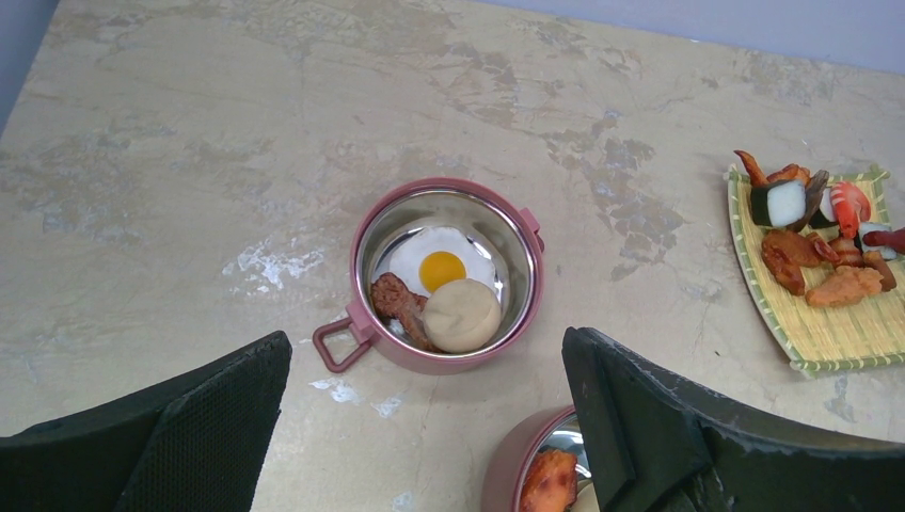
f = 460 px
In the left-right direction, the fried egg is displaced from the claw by 1.2 cm left.
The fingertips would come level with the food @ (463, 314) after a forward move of 11.1 cm.
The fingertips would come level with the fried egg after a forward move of 18.1 cm.
